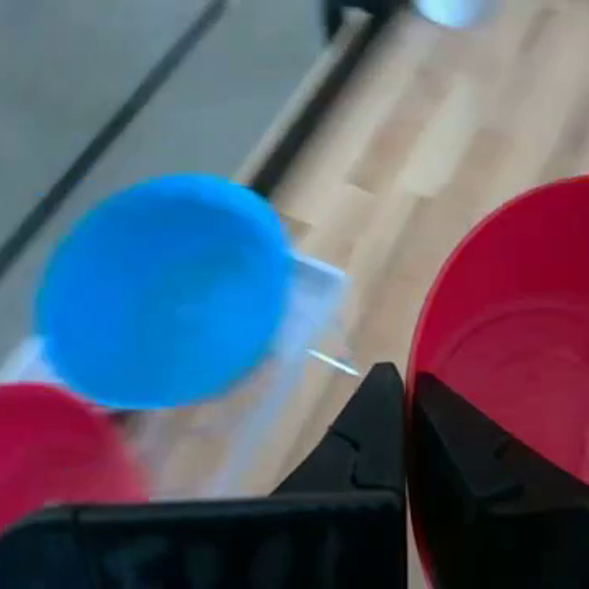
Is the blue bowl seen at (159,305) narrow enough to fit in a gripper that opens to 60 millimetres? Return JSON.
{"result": false}
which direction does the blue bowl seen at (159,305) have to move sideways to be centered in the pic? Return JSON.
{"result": "right"}
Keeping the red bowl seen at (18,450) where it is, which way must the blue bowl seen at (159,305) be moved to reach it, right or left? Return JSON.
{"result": "left"}
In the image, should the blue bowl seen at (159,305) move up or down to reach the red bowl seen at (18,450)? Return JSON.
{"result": "down"}
